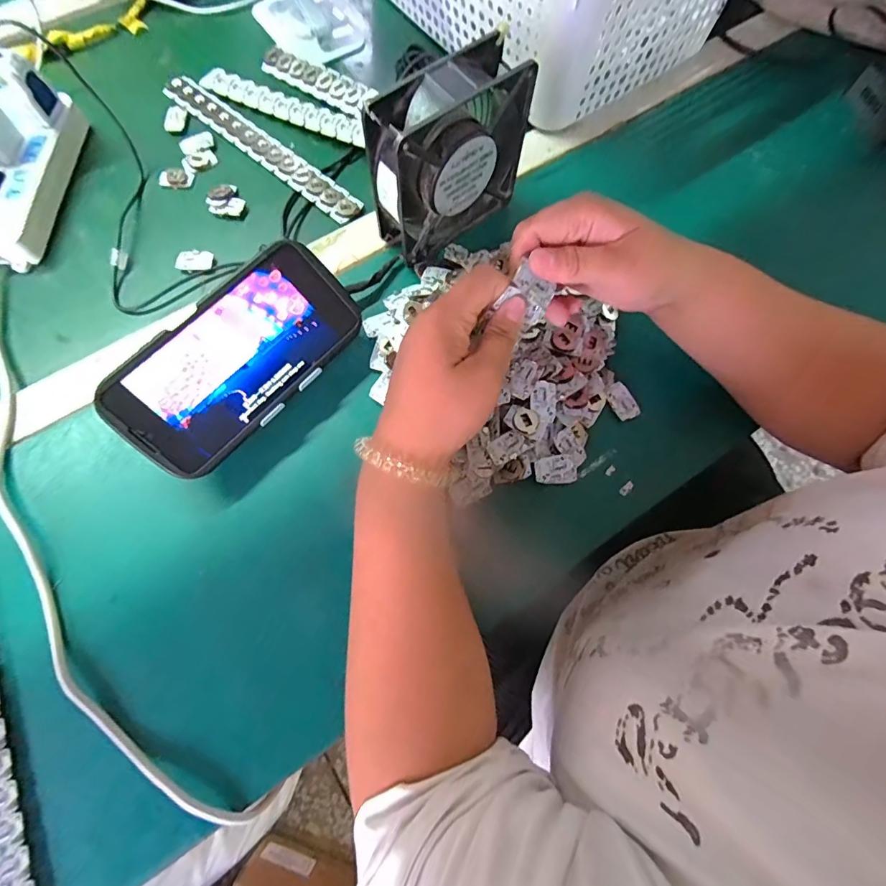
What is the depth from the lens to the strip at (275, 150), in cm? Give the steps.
Opposite edges: (170, 80), (356, 217)
Actual size across the view ≈ 22.1 cm
Size in the image = √((356 − 170)² + (217 − 80)²) = 231 px
Focal length ≈ 450 px
Depth = focal length × actual size ÷ size in the image = 450 × 22.1 ÷ 231 = 43.1 cm
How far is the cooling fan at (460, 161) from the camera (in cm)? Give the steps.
Opposite edges: (371, 180), (537, 74)
Actual size across the view ≈ 15.1 cm
Size in the image = √((537 − 371)² + (180 − 74)²) = 197 px
Depth = focal length × actual size ÷ size in the image = 450 × 15.1 ÷ 197 = 34.5 cm
